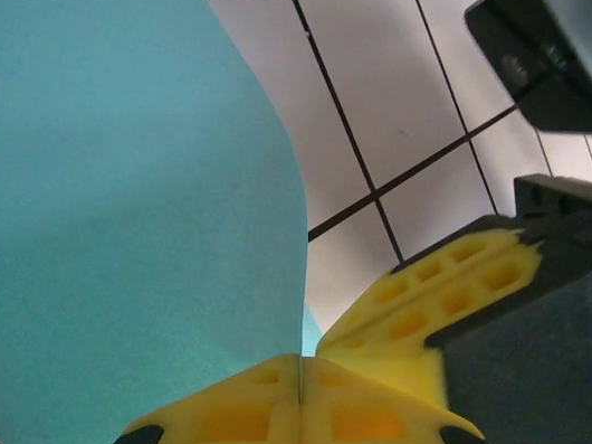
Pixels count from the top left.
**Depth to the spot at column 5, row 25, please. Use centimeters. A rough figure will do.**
roughly 12 cm

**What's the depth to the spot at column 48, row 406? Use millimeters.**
roughly 112 mm

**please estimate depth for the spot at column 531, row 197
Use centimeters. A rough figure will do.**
roughly 15 cm

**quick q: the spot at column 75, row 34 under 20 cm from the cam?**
yes

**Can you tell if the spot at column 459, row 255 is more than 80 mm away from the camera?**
yes

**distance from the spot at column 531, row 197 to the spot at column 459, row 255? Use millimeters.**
roughly 43 mm

